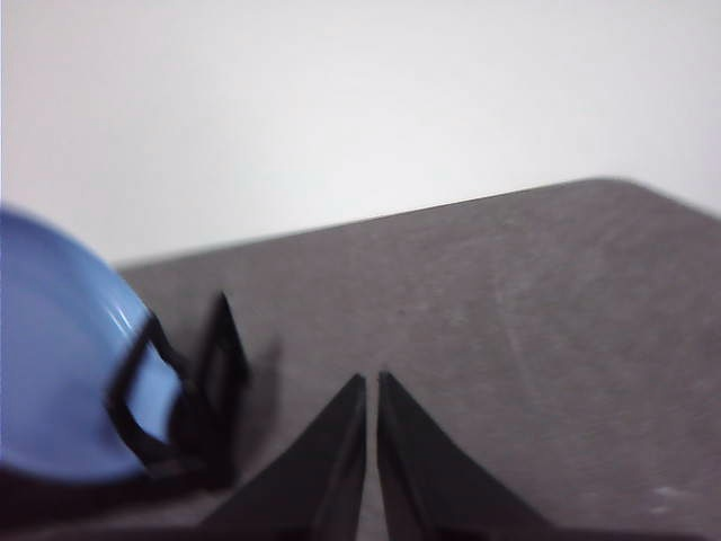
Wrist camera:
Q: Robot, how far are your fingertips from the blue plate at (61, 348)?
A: 0.314 meters in a straight line.
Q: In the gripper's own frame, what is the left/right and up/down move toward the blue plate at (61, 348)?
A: Move 0.213 meters to the left and 0.107 meters down.
